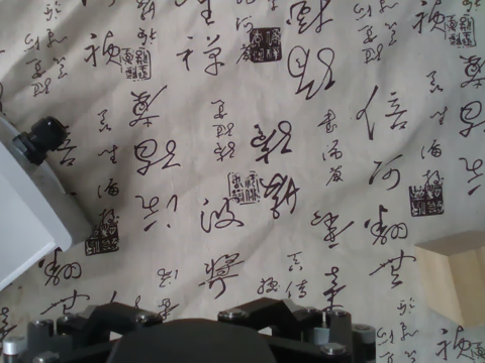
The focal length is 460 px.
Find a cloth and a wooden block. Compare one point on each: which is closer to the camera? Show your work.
Cloth: pixel (290, 145), depth ≈ 42.7 cm
Wooden block: pixel (468, 261), depth ≈ 37.2 cm
Comparison: 37.2 < 42.7
Answer: wooden block
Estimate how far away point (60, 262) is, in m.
0.422
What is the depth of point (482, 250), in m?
0.372
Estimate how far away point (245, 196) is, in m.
0.425
